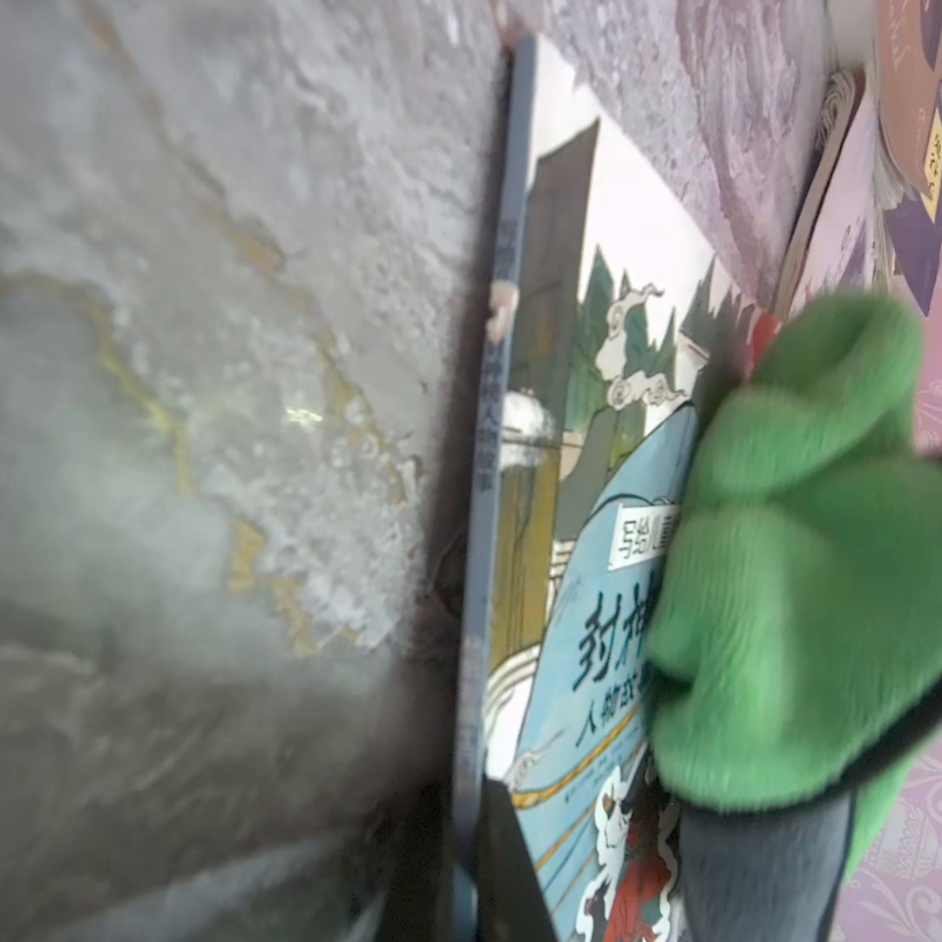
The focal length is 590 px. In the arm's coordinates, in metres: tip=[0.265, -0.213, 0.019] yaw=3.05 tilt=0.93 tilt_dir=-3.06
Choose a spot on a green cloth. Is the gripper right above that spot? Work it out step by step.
Green cloth: at (816, 596)
Spot straight below the gripper: (434, 785)
Gap right in the picture ≈ 0.092 m
Gap up in the picture ≈ 0.006 m
Picture right, in the arm's axes = (cos(yaw), sin(yaw)) = (cos(3.05), sin(3.05)) = (-0.996, 0.091)
Picture up, in the arm's axes = (-sin(yaw), cos(yaw)) = (-0.091, -0.996)
Move = gap right · picture right + gap up · picture up = 0.092 · (-0.996, 0.091) + 0.006 · (-0.091, -0.996) = (-0.092, 0.002) m
New position = tip + move = (0.265, -0.213) + (-0.092, 0.002) = (0.173, -0.211) m
Length of the move = √((-0.092)² + 0.002²) = 0.092 m
Lined up (within 0.02 m)? 0.092 ≥ 0.02, so no
